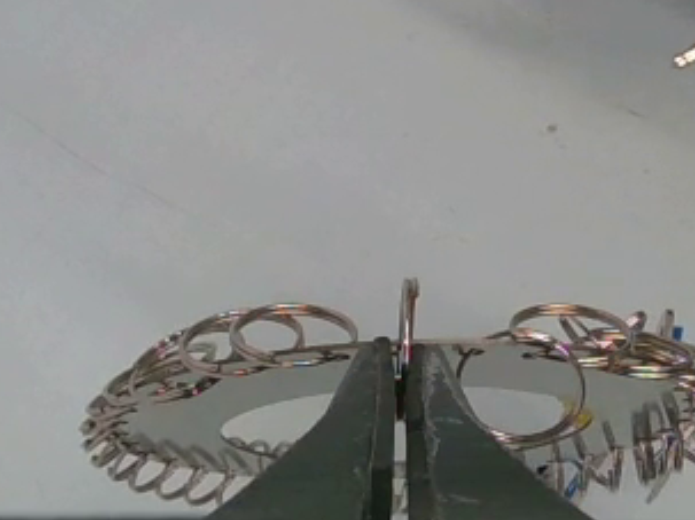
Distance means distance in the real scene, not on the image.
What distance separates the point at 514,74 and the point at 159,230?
18.3 cm

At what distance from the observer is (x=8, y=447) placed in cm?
41.6

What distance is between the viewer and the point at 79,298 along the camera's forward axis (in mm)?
434

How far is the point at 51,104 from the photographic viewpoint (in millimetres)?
483

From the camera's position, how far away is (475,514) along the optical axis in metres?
0.080

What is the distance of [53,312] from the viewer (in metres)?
0.435

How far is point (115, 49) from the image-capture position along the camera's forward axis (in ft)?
1.586

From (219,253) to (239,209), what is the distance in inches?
0.90

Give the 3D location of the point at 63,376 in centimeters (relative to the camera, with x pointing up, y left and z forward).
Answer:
(-5.4, 13.0, 42.1)

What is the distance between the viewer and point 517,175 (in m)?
0.392

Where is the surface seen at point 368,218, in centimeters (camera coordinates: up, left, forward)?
(1.9, -1.0, 40.6)

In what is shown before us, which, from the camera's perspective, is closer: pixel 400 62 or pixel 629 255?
pixel 629 255

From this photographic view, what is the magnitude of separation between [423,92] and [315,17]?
7.6cm

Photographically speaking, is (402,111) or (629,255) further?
(402,111)

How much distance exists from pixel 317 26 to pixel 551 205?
0.511 feet

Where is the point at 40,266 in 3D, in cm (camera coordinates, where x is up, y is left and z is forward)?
(-0.3, 14.9, 44.7)

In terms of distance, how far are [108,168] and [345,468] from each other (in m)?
0.389

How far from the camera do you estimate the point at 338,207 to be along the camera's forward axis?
41.2cm

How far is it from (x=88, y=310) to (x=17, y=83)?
0.482 ft

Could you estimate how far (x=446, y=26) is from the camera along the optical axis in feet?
1.414
